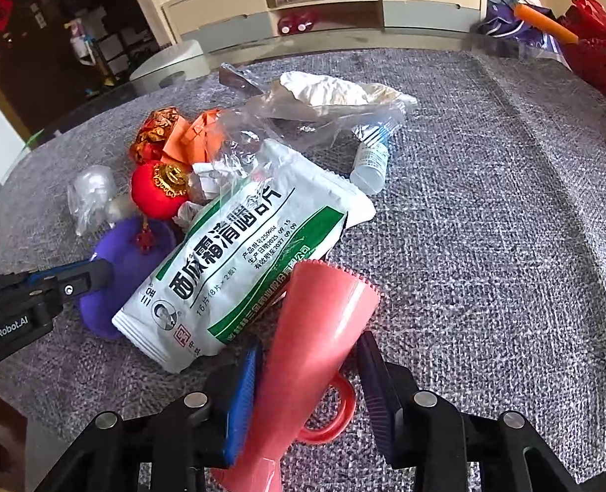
1. Which one is less deep in the scene, point (370, 358) or point (377, 277)?
Point (370, 358).
2. Is point (531, 207) less than 350 millimeters out from the lens? Write 1 for yes and 0 for no.
1
3. What depth does the camera see point (119, 146) at?
273 millimeters.
